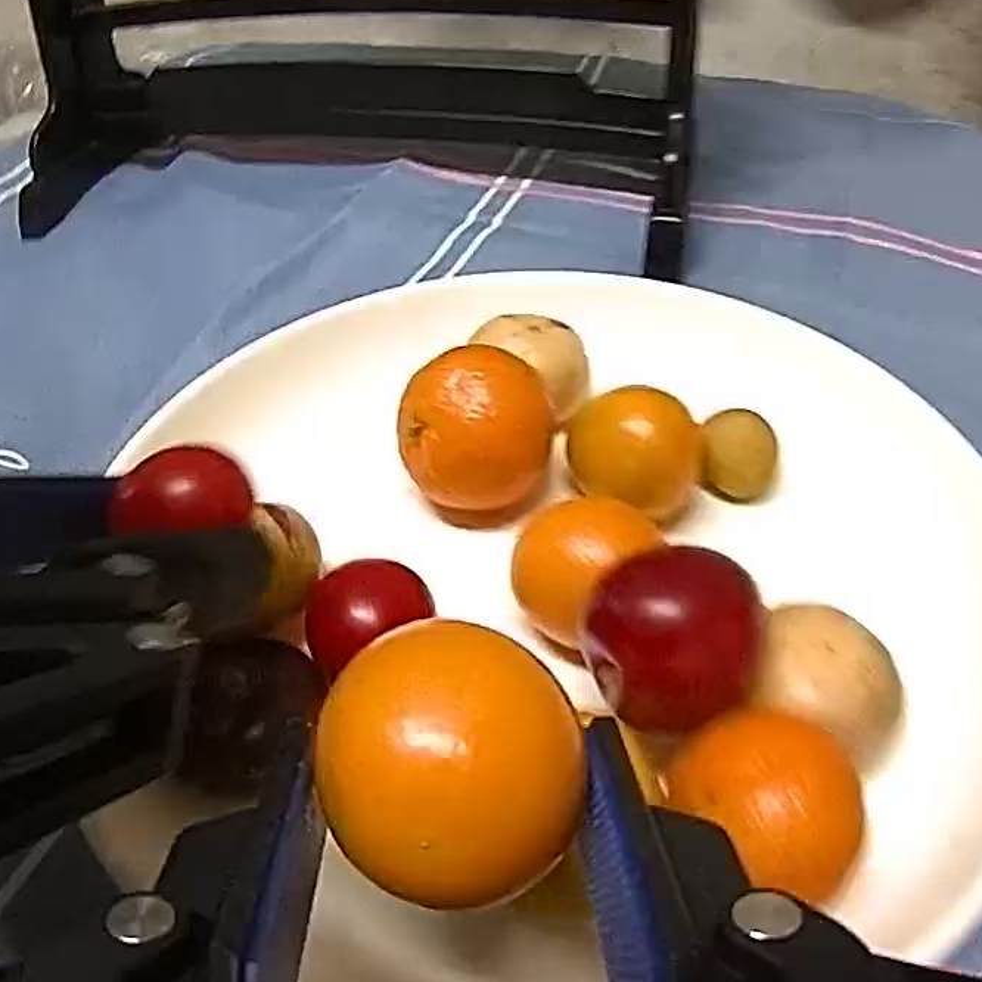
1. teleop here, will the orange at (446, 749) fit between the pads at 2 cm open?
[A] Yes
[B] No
[B] No
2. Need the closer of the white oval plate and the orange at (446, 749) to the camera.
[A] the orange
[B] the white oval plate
[A] the orange
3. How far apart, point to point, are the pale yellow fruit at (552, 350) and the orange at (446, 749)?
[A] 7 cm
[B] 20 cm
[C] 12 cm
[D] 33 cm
[B] 20 cm
